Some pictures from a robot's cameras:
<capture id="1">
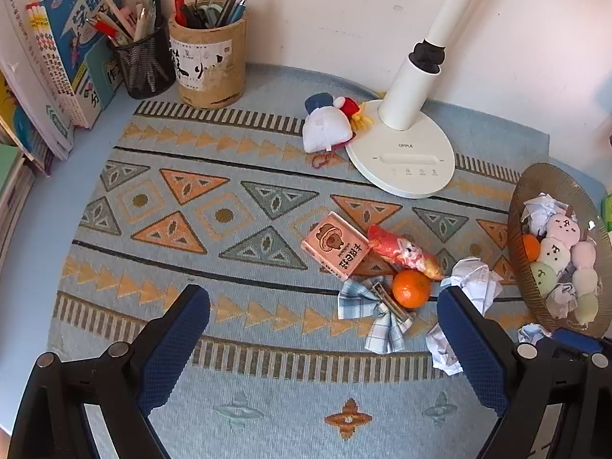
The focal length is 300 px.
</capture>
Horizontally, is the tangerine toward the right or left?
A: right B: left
A
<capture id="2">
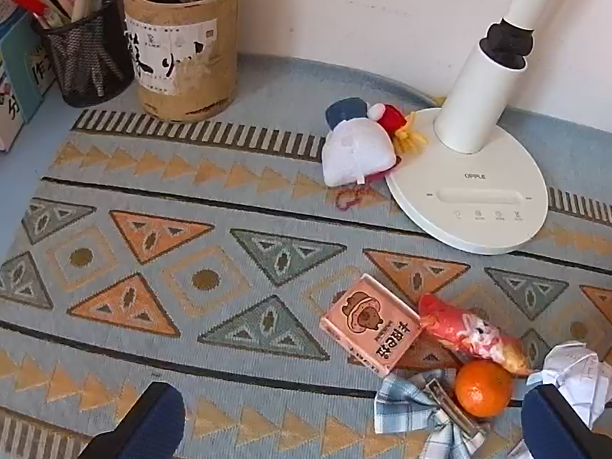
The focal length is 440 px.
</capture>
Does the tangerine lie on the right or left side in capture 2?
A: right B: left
A
